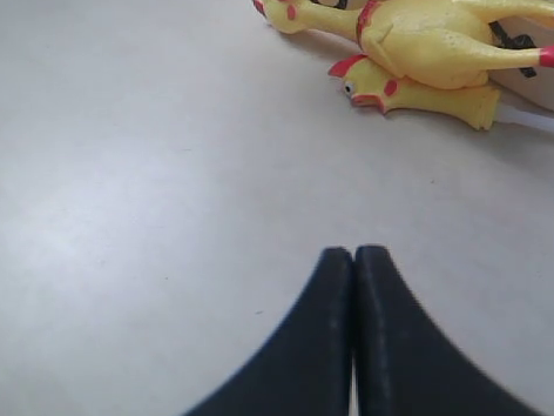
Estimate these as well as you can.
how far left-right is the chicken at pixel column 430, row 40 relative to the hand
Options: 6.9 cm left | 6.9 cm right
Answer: 6.9 cm right
